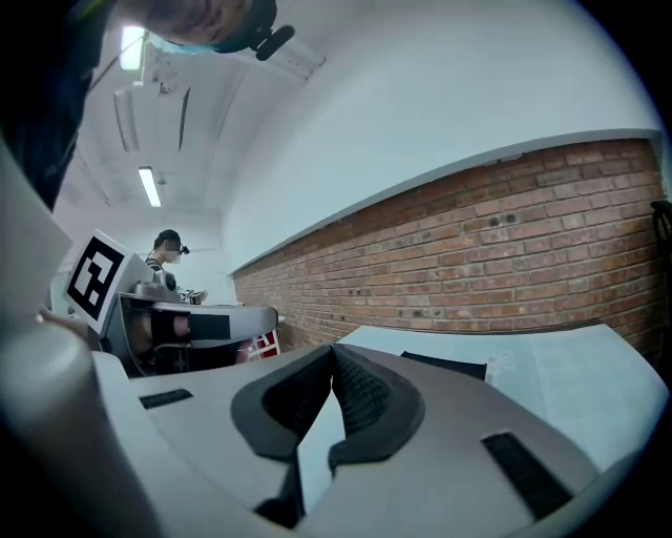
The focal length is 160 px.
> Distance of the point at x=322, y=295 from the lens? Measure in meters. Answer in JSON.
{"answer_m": 1.15}
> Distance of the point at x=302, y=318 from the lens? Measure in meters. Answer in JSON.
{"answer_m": 1.37}
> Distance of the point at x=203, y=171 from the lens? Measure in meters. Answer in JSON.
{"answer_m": 1.97}
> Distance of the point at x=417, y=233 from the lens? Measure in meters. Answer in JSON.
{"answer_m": 0.67}
